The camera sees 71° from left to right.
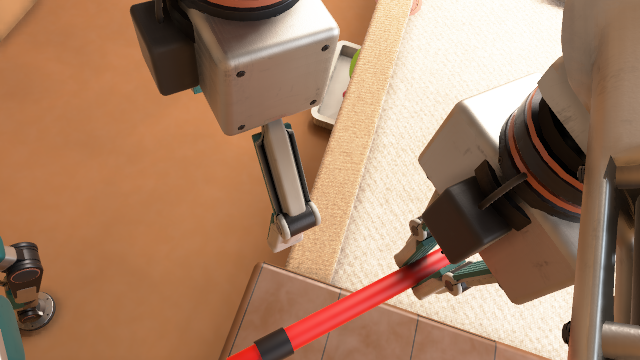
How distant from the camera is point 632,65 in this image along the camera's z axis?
0.119 metres

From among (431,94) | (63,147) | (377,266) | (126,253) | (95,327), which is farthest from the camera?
(63,147)

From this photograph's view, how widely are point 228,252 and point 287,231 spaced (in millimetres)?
1068

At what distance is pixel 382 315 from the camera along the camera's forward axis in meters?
0.760

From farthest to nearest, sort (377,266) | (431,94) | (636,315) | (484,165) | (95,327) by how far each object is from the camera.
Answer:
1. (95,327)
2. (431,94)
3. (377,266)
4. (484,165)
5. (636,315)

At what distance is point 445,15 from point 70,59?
121.4 centimetres

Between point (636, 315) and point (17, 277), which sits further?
point (17, 277)

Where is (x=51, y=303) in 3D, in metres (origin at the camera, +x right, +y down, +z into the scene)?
(-0.686, 0.316, 1.149)

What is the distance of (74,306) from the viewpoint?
46.19 inches

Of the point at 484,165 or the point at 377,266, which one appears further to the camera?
the point at 377,266

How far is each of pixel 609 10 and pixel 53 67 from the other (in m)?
1.693

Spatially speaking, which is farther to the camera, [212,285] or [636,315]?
[212,285]

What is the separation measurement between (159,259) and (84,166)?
37.8cm

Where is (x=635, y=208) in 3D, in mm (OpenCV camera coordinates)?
(88, 8, 126)

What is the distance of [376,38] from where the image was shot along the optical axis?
1.099 meters

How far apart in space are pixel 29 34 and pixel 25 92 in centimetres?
24.4

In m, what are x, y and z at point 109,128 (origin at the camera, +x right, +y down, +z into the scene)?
(-0.663, -0.162, 1.417)

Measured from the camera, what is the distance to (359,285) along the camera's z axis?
84.9 centimetres

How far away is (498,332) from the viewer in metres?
0.848

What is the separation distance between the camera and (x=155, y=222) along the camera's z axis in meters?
1.304

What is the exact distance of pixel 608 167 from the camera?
0.112 metres

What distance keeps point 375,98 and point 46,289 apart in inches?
38.63

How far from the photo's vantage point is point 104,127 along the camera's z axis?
1.416 metres
